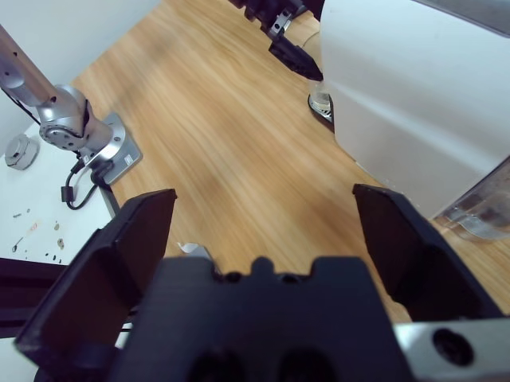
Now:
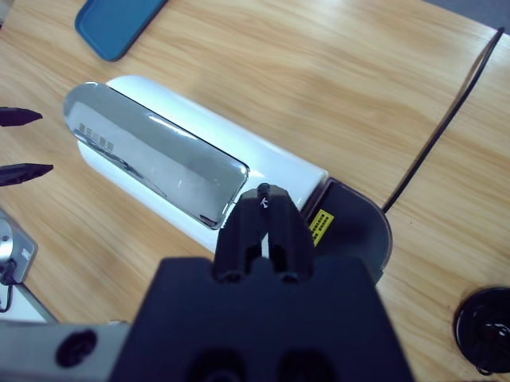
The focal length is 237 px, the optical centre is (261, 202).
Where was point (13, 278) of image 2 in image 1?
[104, 178]
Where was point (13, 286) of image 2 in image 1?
[98, 188]
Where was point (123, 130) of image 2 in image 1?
out of view
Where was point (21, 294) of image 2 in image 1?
[101, 197]
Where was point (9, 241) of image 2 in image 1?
[119, 144]
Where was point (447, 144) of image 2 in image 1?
out of view
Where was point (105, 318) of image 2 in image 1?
[184, 239]
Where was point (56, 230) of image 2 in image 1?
[168, 147]
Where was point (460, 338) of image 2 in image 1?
out of view
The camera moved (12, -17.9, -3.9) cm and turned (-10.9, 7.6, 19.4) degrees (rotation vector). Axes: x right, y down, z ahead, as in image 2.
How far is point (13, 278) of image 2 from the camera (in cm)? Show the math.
Same point in image 1: (104, 178)
Lens distortion: too large to triangulate
Depth ≈ 49.2 cm
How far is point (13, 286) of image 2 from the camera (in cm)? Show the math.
Same point in image 1: (98, 188)
Lens distortion: too large to triangulate
Depth ≈ 50.7 cm
